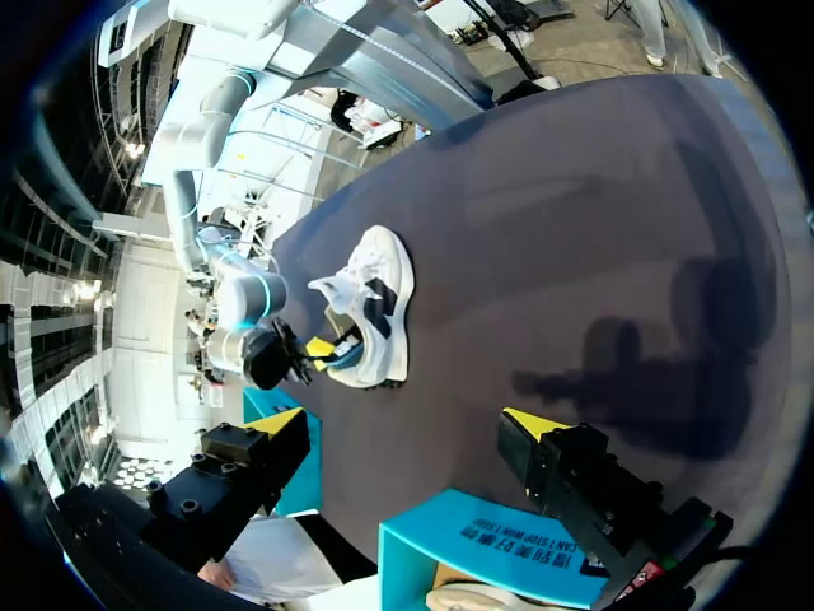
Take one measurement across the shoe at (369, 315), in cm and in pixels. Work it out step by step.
True size ≈ 22.4 cm
Edges: (354, 250), (384, 380)
Size in the image = √((384 − 354)² + (380 − 250)²) = 133 px
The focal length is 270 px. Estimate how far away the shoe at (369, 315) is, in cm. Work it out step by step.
Distance = focal length × true size / size in the image = 270 × 22.4 / 133 = 45.5 cm
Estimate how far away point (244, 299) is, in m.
0.464
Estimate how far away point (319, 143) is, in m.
2.917
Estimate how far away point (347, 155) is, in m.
2.473
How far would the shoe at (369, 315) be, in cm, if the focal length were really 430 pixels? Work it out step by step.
Distance = focal length × true size / size in the image = 430 × 22.4 / 133 = 72.4 cm
